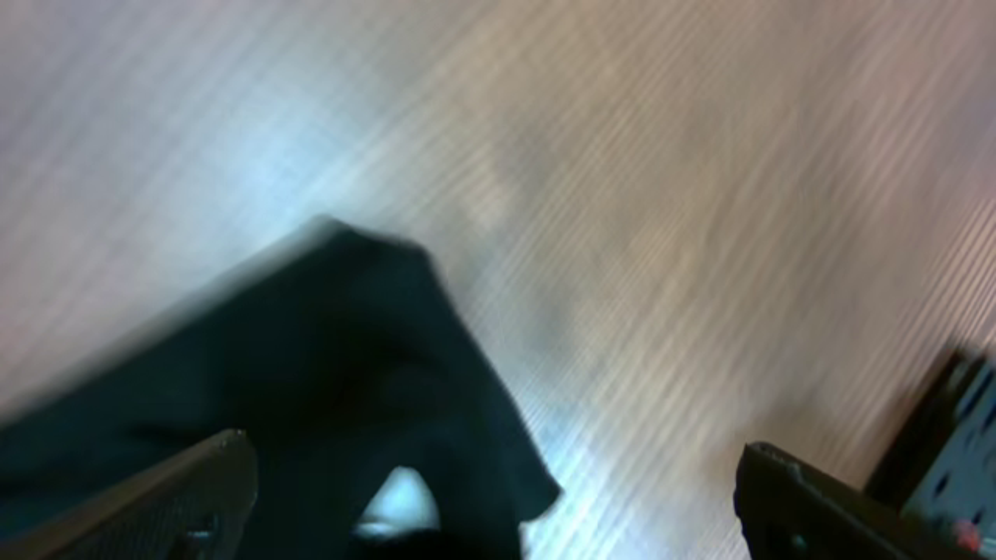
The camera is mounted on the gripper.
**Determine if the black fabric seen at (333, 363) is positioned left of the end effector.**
Yes.

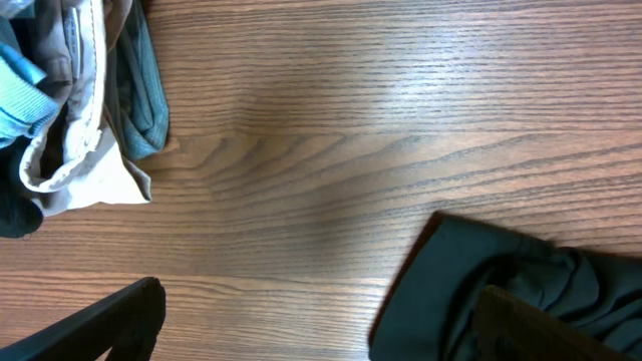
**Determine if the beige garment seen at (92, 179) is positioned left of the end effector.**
Yes.

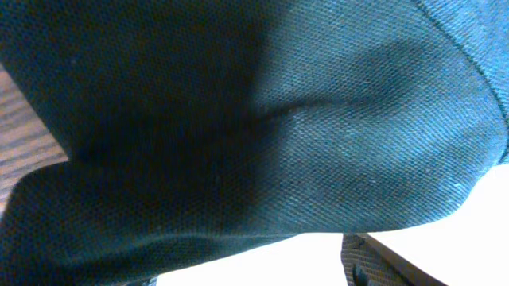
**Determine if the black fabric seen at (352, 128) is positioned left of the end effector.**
No.

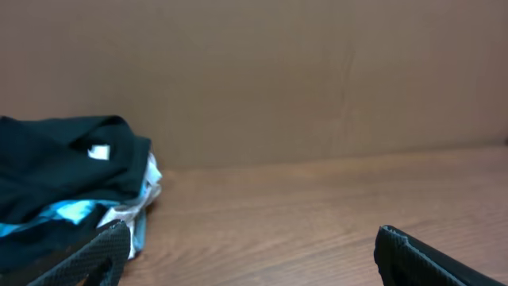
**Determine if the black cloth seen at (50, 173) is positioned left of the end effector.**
Yes.

